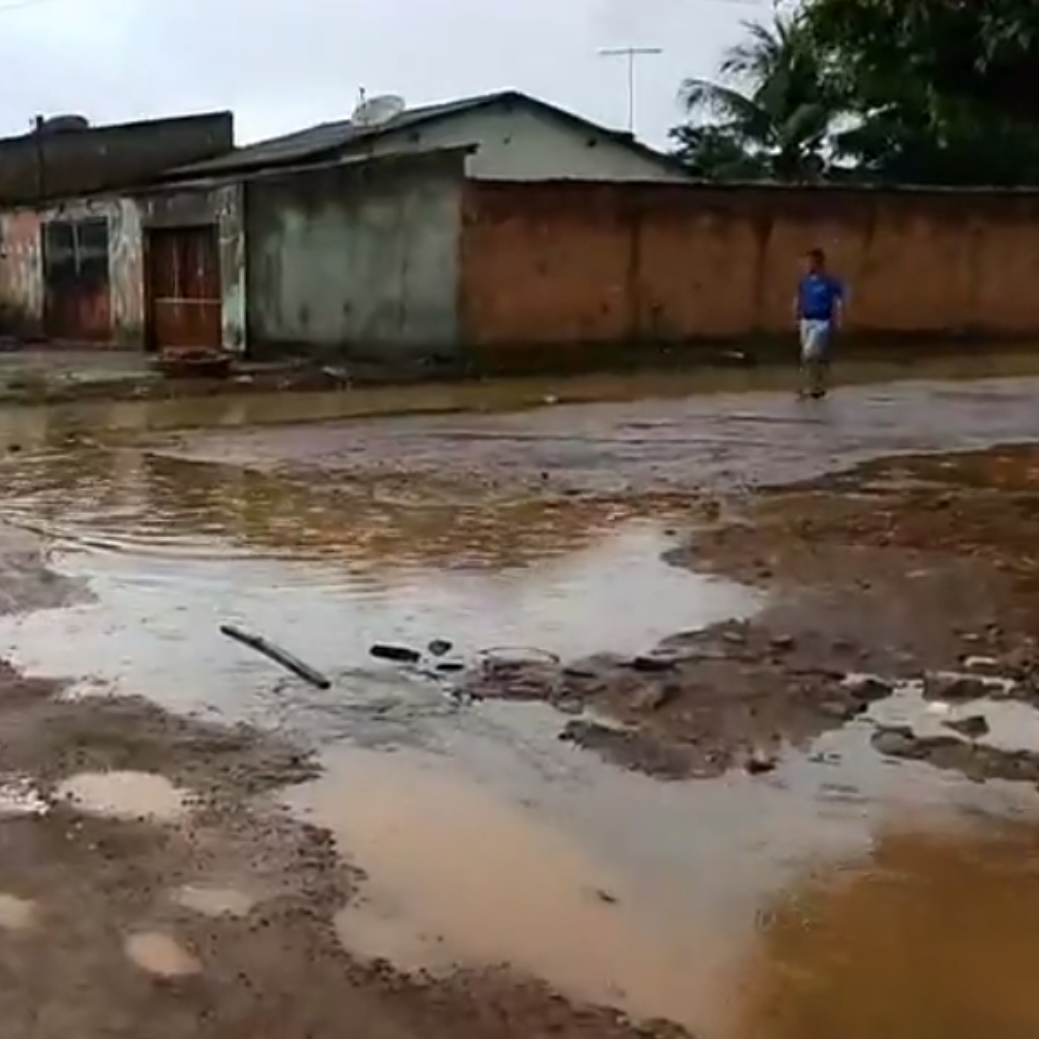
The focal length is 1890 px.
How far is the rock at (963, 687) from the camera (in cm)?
687.9
